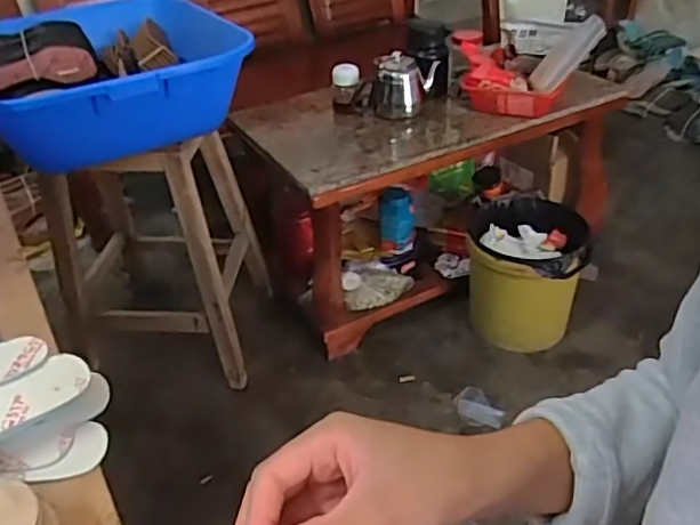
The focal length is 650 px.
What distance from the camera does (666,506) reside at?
292mm

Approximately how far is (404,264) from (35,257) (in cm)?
103.9

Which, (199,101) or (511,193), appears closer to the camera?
(199,101)

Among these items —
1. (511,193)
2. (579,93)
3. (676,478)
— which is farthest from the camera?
(511,193)

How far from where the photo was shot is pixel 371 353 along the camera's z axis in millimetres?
1493

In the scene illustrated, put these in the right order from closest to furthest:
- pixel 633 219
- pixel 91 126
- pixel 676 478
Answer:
1. pixel 676 478
2. pixel 91 126
3. pixel 633 219

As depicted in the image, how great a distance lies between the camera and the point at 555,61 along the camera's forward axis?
1.417 meters

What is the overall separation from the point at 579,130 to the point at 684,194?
1.906ft

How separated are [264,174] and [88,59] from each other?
0.414 m

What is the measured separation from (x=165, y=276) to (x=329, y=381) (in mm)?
543

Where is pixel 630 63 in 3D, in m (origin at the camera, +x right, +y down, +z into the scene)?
(1.004, -0.712, 2.328)

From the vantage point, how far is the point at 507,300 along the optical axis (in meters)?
1.386

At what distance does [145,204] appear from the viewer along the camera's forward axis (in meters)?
2.016

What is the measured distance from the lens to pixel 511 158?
1698 mm

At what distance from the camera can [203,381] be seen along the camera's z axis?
1.428 meters

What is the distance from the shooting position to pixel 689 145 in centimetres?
208.7

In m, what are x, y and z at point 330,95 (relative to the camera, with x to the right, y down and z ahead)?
(-0.047, -0.404, 1.572)

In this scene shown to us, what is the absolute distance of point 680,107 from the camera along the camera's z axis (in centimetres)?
216.8

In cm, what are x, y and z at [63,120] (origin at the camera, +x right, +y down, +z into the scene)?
(-44.8, -22.2, 101.8)

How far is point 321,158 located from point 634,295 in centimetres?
81.7

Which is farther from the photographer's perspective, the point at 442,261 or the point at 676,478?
the point at 442,261

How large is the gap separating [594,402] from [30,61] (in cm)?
120.0

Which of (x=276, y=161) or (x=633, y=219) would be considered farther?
(x=633, y=219)
